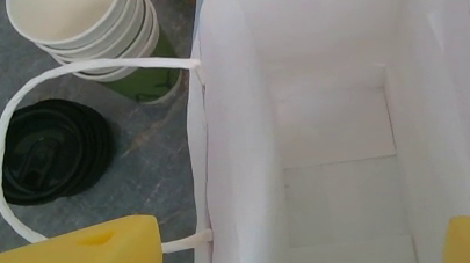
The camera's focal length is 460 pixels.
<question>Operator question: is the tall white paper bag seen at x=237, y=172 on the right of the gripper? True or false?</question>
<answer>false</answer>
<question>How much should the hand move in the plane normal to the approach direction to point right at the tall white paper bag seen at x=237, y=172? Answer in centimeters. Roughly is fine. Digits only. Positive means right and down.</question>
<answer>(-3, 8)</answer>
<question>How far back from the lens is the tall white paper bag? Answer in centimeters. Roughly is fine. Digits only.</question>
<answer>23</answer>
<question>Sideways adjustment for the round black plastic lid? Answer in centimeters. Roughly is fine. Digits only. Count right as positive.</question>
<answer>-23</answer>
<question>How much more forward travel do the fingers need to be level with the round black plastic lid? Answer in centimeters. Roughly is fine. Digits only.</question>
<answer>26</answer>
